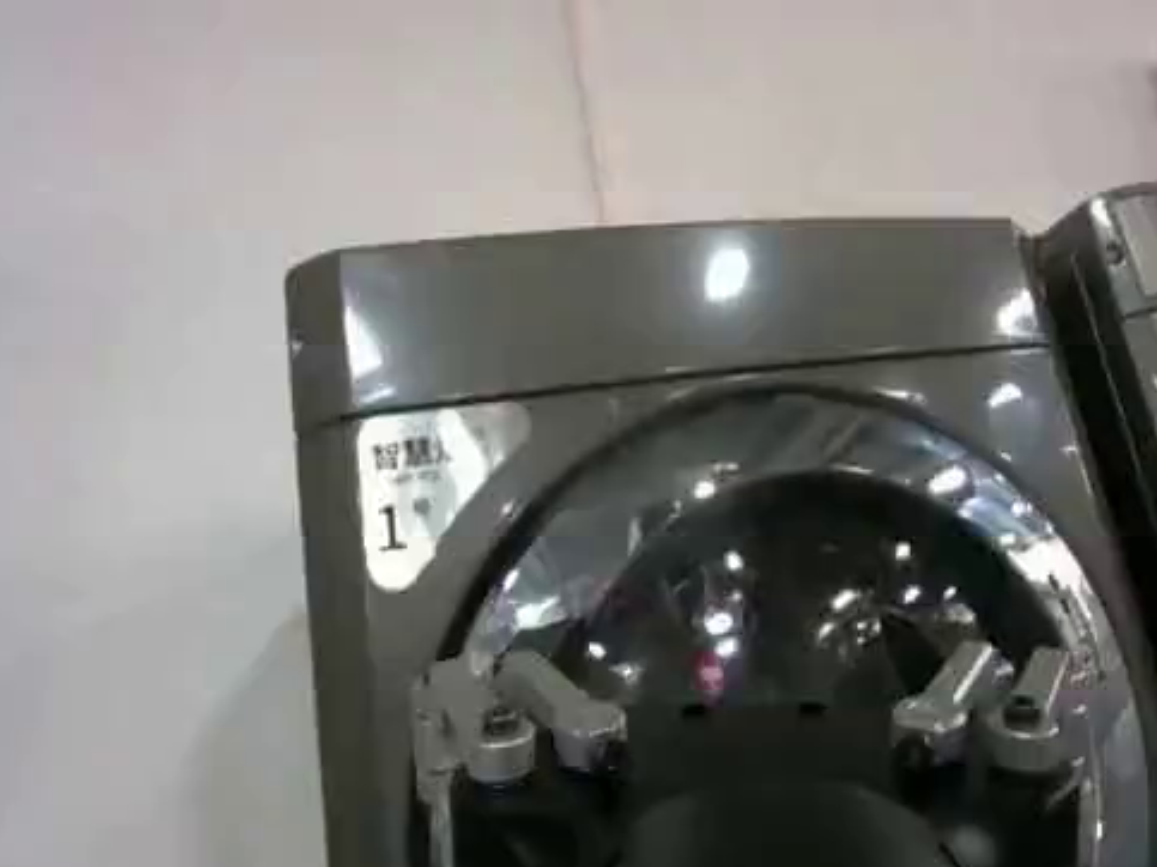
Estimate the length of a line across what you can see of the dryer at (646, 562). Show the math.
Actual size ≈ 63.9 cm
Endpoints: (308, 575), (1110, 545)
Size in the image = √((1110 - 308)² + (575 - 545)²) = 803 px
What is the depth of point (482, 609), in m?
0.524
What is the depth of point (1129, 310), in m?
0.749
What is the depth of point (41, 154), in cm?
116.0
